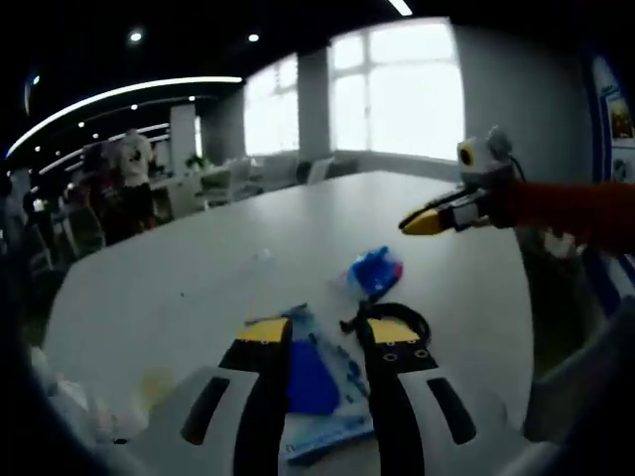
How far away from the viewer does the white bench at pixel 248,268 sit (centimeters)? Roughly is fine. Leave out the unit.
44
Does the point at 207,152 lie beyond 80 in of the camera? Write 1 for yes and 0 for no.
1
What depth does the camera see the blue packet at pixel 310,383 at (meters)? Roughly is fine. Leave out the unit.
0.20
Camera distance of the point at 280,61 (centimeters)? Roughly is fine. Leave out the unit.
276
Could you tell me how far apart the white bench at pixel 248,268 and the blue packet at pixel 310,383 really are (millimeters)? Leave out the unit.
303
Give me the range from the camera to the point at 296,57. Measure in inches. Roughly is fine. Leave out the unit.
98
